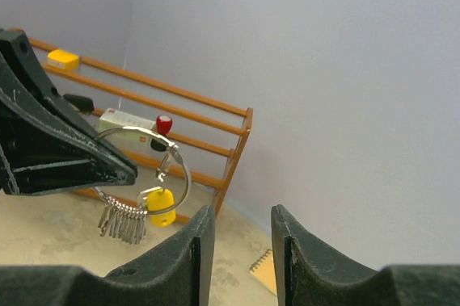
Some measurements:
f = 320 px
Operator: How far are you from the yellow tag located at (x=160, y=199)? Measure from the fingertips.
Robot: It's 13.4 cm.
